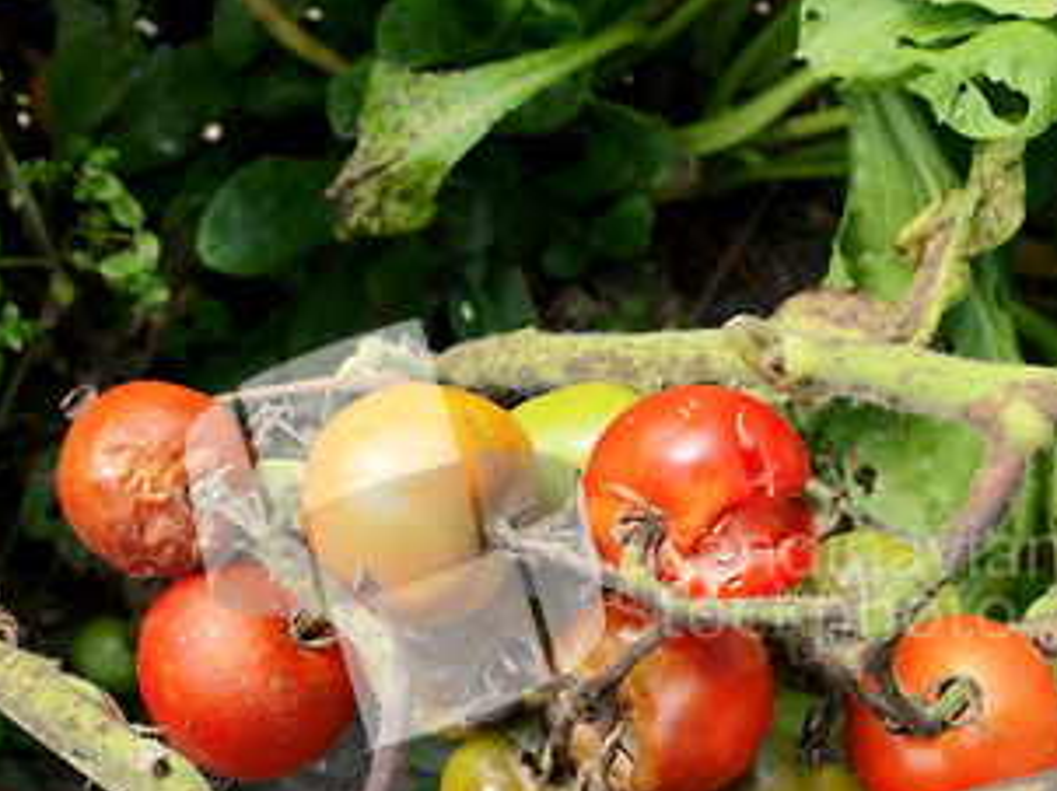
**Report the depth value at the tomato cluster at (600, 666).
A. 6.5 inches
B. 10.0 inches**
B. 10.0 inches

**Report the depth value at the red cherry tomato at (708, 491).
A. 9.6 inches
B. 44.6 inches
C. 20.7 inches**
A. 9.6 inches

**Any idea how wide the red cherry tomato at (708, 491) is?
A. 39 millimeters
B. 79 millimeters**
A. 39 millimeters

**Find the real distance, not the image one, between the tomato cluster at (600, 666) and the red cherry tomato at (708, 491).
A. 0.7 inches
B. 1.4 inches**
B. 1.4 inches

